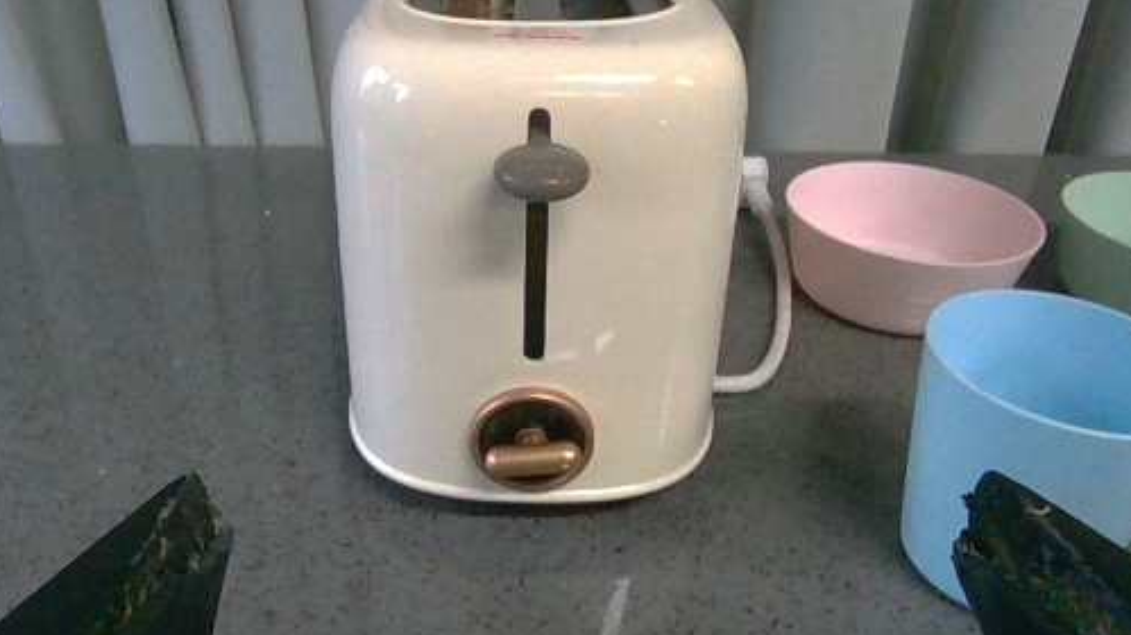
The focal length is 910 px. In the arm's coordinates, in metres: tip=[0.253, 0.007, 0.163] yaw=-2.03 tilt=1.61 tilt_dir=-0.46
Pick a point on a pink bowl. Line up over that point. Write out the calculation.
Pink bowl: at (955, 236)
Where the gripper would land: below the image
Gap right in the image ≈ 0.238 m
Gap up in the image ≈ 0.350 m
Image right, in the arm's axes = (cos(yaw), sin(yaw)) = (cos(-2.03), sin(-2.03)) = (-0.443, -0.896)
Image up, in the arm's axes = (-sin(yaw), cos(yaw)) = (0.896, -0.443)
Move = gap right × image right + gap up × image up = 0.238 × (-0.443, -0.896) + 0.350 × (0.896, -0.443) = (0.208, -0.368) m
New position = tip + move = (0.253, 0.007) + (0.208, -0.368) = (0.461, -0.361) m
Distance to move = √(0.208² + (-0.368)²) = 0.423 m
Lined up before the move (within 0.02 m)? 0.423 ≥ 0.02, so no
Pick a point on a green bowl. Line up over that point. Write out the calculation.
Green bowl: at (1116, 271)
Where the gripper would land: below the image
Gap right in the image ≈ 0.285 m
Gap up in the image ≈ 0.293 m
Image right, in the arm's axes = (cos(yaw), sin(yaw)) = (cos(-2.03), sin(-2.03)) = (-0.443, -0.896)
Image up, in the arm's axes = (-sin(yaw), cos(yaw)) = (0.896, -0.443)
Move = gap right × image right + gap up × image up = 0.285 × (-0.443, -0.896) + 0.293 × (0.896, -0.443) = (0.136, -0.385) m
New position = tip + move = (0.253, 0.007) + (0.136, -0.385) = (0.389, -0.378) m
Distance to move = √(0.136² + (-0.385)²) = 0.408 m
Lined up before the move (within 0.02 m)? 0.408 ≥ 0.02, so no
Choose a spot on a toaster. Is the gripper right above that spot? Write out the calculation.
Toaster: at (536, 159)
Where the gripper would land: below the image
Gap right in the image ≈ 0.003 m
Gap up in the image ≈ 0.143 m
Image right, in the arm's axes = (cos(yaw), sin(yaw)) = (cos(-2.03), sin(-2.03)) = (-0.443, -0.896)
Image up, in the arm's axes = (-sin(yaw), cos(yaw)) = (0.896, -0.443)
Move = gap right × image right + gap up × image up = 0.003 × (-0.443, -0.896) + 0.143 × (0.896, -0.443) = (0.127, -0.066) m
New position = tip + move = (0.253, 0.007) + (0.127, -0.066) = (0.380, -0.059) m
Distance to move = √(0.127² + (-0.066)²) = 0.143 m
Lined up (within 0.02 m)? 0.143 ≥ 0.02, so no
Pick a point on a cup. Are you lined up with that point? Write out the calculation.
Cup: at (1055, 391)
Where the gripper would land: below the image
Gap right in the image ≈ 0.179 m
Gap up in the image ≈ 0.166 m
Image right, in the arm's axes = (cos(yaw), sin(yaw)) = (cos(-2.03), sin(-2.03)) = (-0.443, -0.896)
Image up, in the arm's axes = (-sin(yaw), cos(yaw)) = (0.896, -0.443)
Move = gap right × image right + gap up × image up = 0.179 × (-0.443, -0.896) + 0.166 × (0.896, -0.443) = (0.069, -0.234) m
New position = tip + move = (0.253, 0.007) + (0.069, -0.234) = (0.322, -0.227) m
Distance to move = √(0.069² + (-0.234)²) = 0.244 m
Lined up (within 0.02 m)? 0.244 ≥ 0.02, so no
